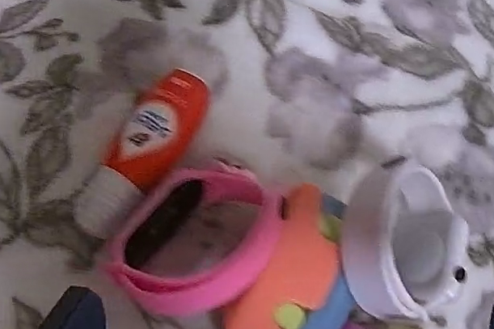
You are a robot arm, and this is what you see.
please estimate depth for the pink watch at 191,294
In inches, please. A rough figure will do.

6 inches

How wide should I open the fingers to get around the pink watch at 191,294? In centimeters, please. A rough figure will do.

6 centimeters

